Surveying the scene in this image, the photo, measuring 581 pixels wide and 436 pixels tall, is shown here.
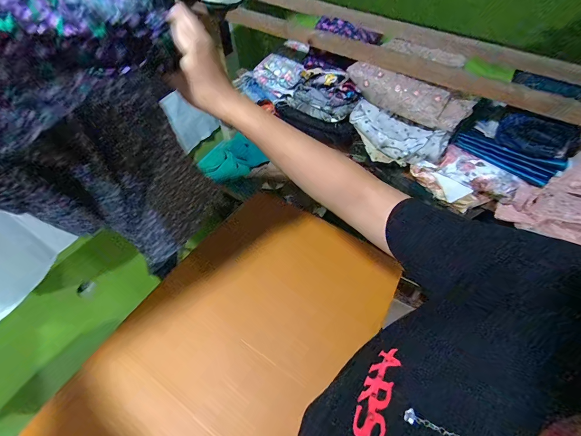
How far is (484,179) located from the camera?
59.7 cm

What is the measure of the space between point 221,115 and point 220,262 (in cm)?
42.9

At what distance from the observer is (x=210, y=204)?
760mm

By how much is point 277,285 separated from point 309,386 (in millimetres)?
210

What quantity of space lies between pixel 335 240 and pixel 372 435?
0.422m

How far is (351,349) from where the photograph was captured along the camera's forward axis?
610 millimetres

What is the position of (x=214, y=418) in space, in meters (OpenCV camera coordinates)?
(-0.141, 0.373, 0.551)

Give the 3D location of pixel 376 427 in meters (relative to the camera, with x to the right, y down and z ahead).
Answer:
(0.066, 0.160, 0.227)

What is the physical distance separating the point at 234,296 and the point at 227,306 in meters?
0.027

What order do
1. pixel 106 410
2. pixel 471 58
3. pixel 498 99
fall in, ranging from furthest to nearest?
pixel 471 58, pixel 106 410, pixel 498 99

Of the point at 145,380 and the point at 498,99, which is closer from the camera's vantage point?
the point at 498,99

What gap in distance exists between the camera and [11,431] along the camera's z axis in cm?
109.4

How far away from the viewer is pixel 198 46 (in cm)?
33.1

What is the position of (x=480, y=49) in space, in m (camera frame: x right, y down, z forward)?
(0.402, -0.356, 0.627)

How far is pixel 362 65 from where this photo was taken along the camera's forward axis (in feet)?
1.870

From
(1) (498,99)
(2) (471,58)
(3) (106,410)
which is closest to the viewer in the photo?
(1) (498,99)

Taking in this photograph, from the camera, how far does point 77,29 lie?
0.247 metres

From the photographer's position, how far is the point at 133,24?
0.916ft

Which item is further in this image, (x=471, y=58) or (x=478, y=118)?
(x=471, y=58)

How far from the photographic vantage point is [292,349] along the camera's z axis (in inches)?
24.70

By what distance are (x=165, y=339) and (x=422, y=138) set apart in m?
0.679

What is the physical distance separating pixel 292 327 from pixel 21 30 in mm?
601

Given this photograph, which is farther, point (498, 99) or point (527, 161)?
point (527, 161)
